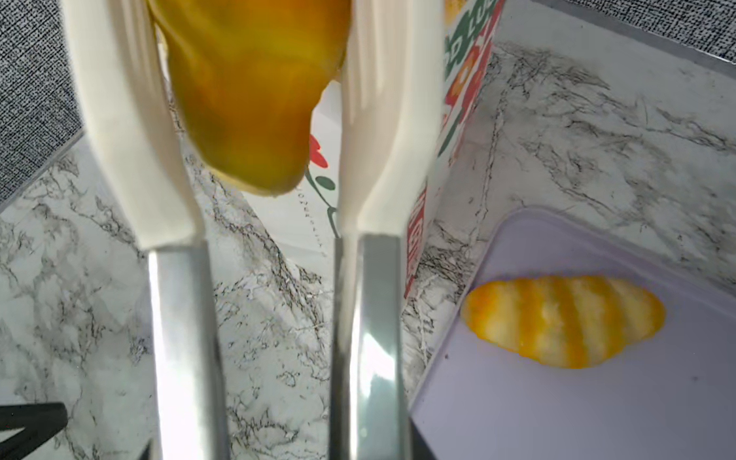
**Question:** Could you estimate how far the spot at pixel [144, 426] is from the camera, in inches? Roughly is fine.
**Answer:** It's 14 inches away.

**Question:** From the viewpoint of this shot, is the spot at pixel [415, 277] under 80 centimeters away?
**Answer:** Yes

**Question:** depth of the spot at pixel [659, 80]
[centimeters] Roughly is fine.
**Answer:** I'd estimate 45 centimeters.

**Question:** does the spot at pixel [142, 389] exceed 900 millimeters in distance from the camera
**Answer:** No

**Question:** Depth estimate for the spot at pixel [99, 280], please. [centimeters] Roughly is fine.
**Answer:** 41 centimeters or so.

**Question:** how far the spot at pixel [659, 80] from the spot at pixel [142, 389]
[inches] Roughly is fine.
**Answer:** Estimated: 21 inches.

